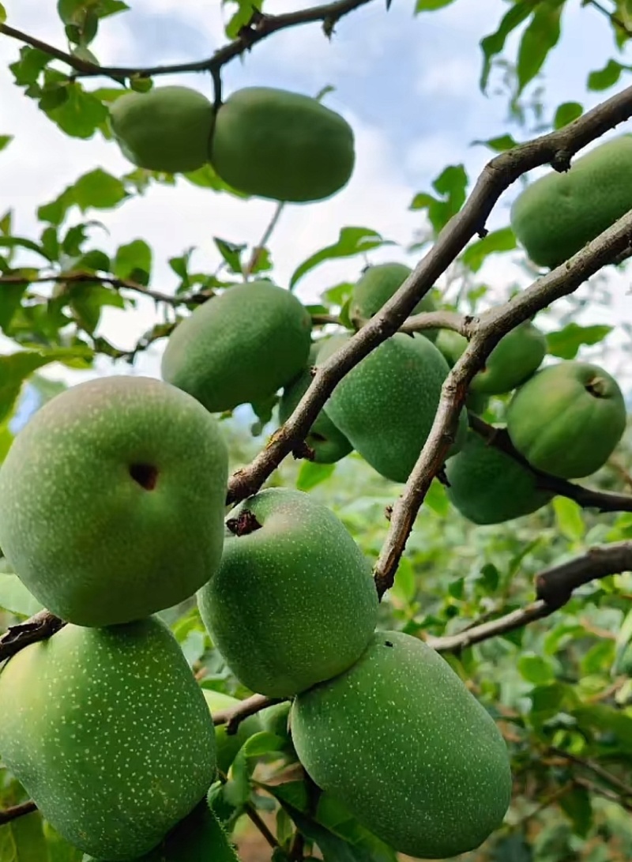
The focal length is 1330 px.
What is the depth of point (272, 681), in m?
0.45
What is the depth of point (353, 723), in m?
0.45
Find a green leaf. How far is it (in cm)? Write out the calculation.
Pixel: (341, 249)
Endpoints: (290, 280), (378, 233)
Size in the image = √((378 − 290)² + (280 − 233)²) = 100 px
True size ≈ 5.1 cm
Distance from the camera = focal length × true size ÷ size in the image = 1330 × 5.1 ÷ 100 = 67.8 cm
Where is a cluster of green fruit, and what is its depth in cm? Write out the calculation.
Pixel: (239, 140)
Endpoints: (110, 119), (354, 157)
Size in the image = √((354 − 110)² + (157 − 119)²) = 247 px
True size ≈ 12.1 cm
Distance from the camera = focal length × true size ÷ size in the image = 1330 × 12.1 ÷ 247 = 65.2 cm
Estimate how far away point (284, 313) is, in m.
0.59
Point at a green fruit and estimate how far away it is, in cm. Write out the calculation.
Pixel: (289, 595)
Endpoints: (285, 490), (291, 694)
Size in the image = √((291 − 285)² + (694 − 490)²) = 204 px
True size ≈ 6.9 cm
Distance from the camera = focal length × true size ÷ size in the image = 1330 × 6.9 ÷ 204 = 45.0 cm
